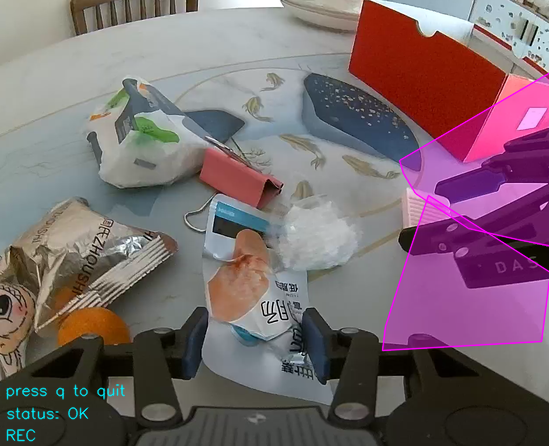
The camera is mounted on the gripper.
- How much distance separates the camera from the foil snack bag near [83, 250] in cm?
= 14
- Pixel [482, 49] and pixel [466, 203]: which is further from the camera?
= pixel [482, 49]
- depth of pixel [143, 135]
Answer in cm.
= 19
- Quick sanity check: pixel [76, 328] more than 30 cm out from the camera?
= No.
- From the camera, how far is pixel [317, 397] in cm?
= 13
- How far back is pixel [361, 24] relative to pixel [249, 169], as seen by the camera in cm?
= 14
